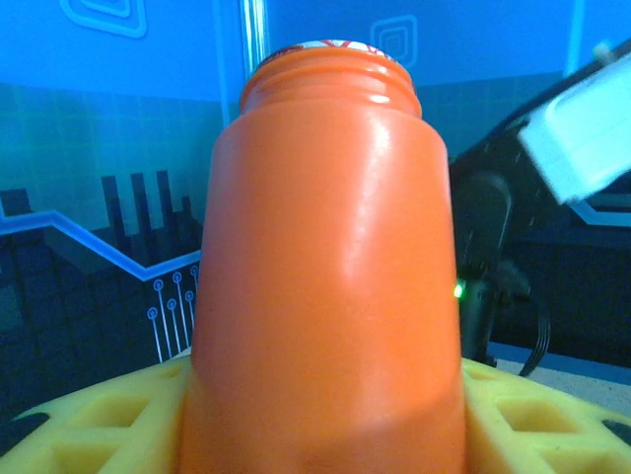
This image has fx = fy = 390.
Could you check which is nearer to the camera, pixel (79,244) or pixel (552,429)?
Pixel (552,429)
Could you check which is nearer to the camera, pixel (52,55) or pixel (161,95)?
Pixel (52,55)
Could you check which is nearer to the camera, pixel (399,342) or pixel (90,168)?
Pixel (399,342)
I want to know how far pixel (552,429) is from pixel (161,95). I need it in millimetres.
About 617 mm
Tell me the distance between the camera and pixel (333,91). I need it in millimetres.
About 68 mm
